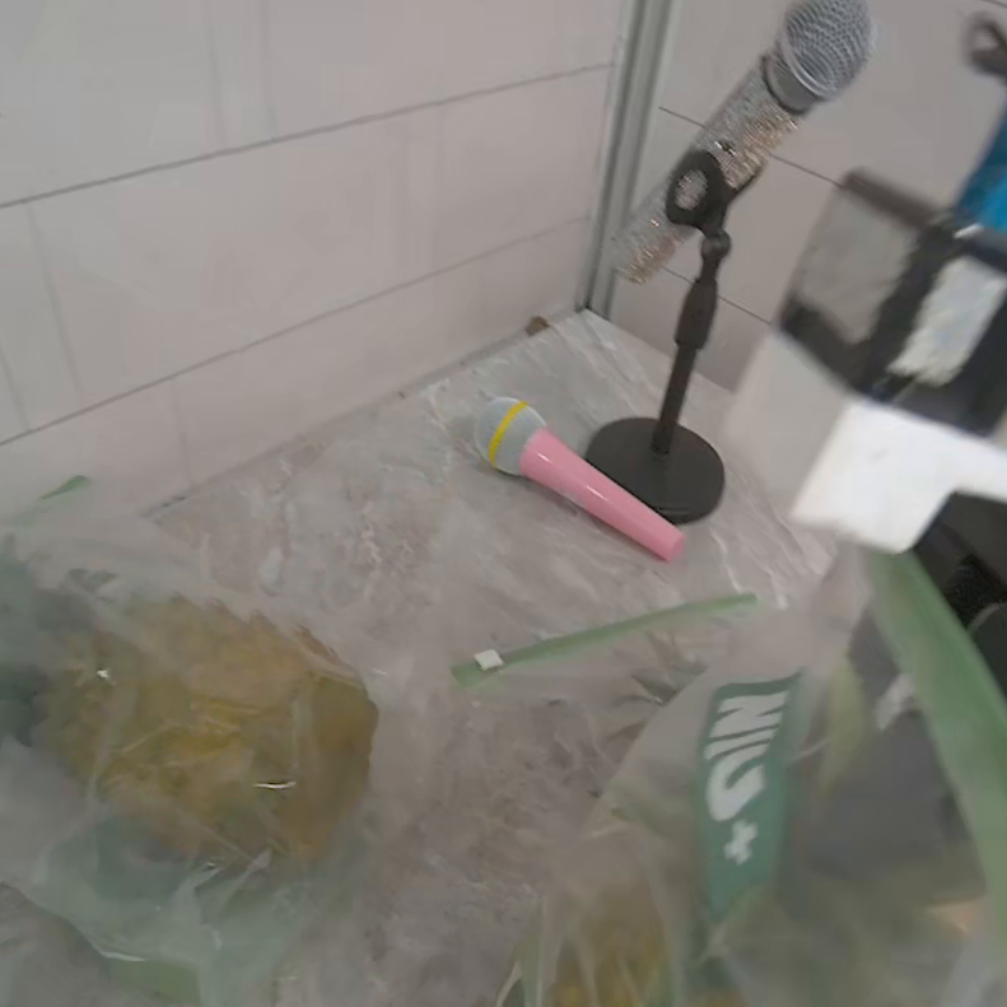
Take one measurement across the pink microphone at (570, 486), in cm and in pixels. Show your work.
True size ≈ 15.7 cm
Opposite edges: (481, 411), (650, 552)
Size in pixels = √((650 - 481)² + (552 - 411)²) = 220 px
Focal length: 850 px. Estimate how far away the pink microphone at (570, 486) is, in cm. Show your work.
Depth = focal length × true size / size in pixels = 850 × 15.7 / 220 = 60.7 cm
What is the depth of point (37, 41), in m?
0.414
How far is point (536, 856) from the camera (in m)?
0.447
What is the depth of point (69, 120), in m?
0.442
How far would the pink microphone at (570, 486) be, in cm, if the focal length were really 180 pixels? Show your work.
Depth = focal length × true size / size in pixels = 180 × 15.7 / 220 = 12.8 cm
